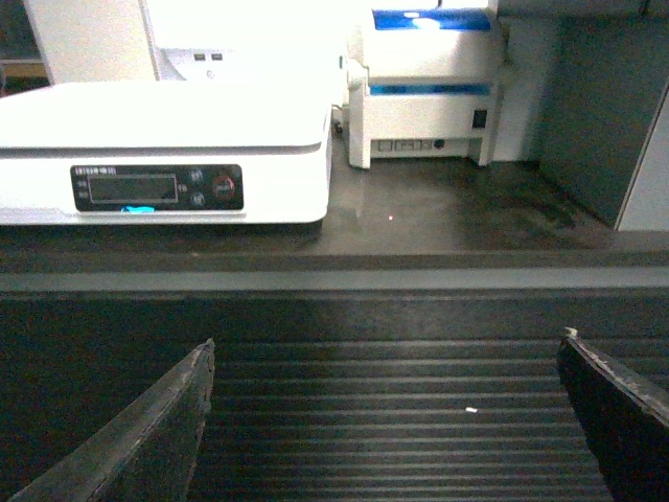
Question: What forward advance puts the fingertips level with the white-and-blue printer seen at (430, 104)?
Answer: about 41.6 centimetres

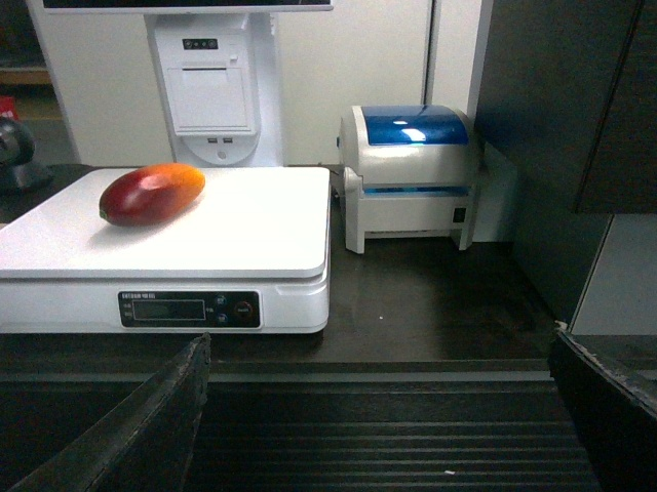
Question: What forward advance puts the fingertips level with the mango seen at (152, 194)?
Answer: about 31.2 centimetres

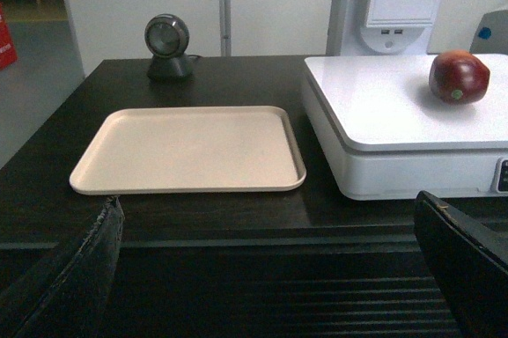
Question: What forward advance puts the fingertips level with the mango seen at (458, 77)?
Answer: about 30.3 centimetres

